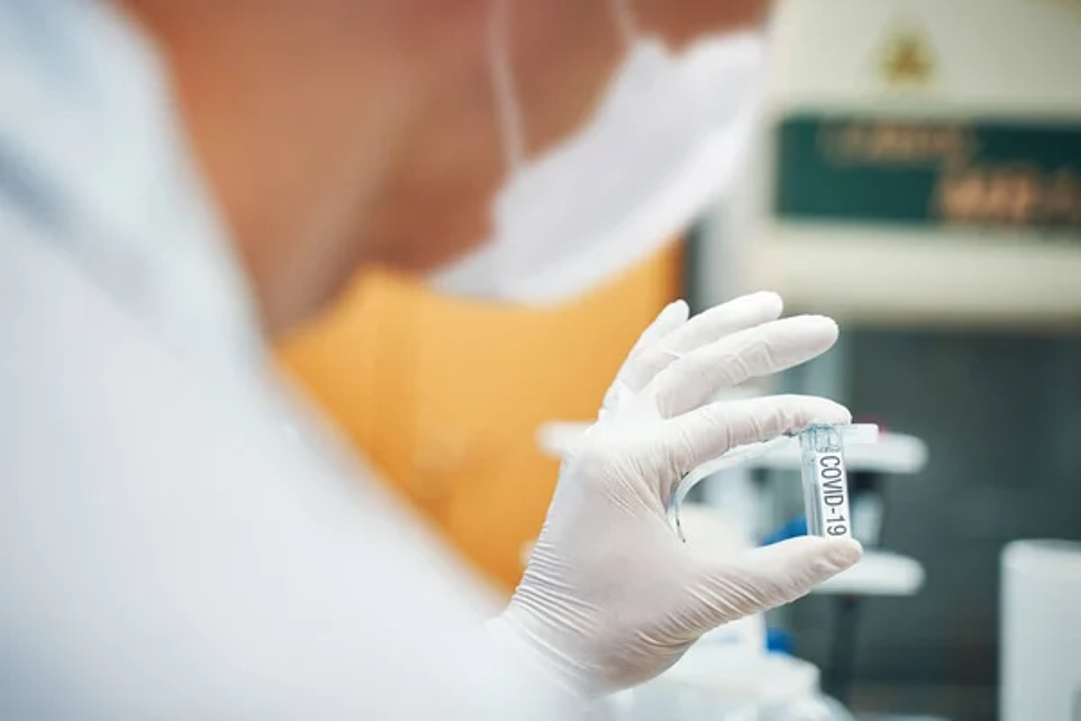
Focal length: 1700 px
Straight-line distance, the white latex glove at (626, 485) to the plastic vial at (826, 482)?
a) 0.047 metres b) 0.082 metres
b) 0.082 metres

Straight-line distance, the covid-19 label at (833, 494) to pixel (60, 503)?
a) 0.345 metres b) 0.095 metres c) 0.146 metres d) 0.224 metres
a) 0.345 metres

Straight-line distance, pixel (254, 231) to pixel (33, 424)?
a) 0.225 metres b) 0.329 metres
b) 0.329 metres

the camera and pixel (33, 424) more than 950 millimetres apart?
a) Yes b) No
b) No

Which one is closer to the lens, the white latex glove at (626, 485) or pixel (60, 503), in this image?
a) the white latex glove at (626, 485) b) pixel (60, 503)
b) pixel (60, 503)

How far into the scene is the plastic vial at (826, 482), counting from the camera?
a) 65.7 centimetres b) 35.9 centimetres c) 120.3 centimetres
a) 65.7 centimetres

